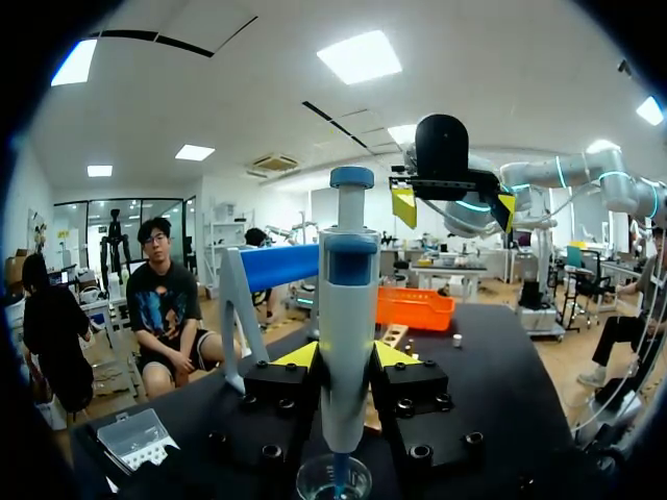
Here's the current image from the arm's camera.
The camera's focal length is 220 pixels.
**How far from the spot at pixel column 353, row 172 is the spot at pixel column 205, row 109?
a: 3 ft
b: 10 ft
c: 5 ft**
b: 10 ft

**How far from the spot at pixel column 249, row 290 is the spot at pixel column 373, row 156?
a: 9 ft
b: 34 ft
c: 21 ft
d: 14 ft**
d: 14 ft

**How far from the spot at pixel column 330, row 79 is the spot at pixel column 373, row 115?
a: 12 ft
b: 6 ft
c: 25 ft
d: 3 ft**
d: 3 ft

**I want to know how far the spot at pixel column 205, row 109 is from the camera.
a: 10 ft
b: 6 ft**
b: 6 ft

